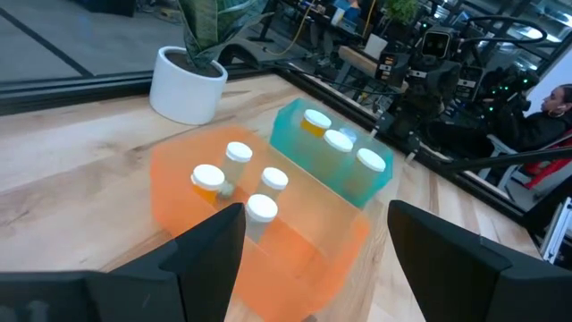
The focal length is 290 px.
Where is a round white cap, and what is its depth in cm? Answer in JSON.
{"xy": [261, 205], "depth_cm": 24.3}
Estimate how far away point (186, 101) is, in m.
0.393
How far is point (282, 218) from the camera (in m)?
0.341
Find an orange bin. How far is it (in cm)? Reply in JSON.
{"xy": [297, 264], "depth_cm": 29.7}
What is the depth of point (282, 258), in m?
0.294
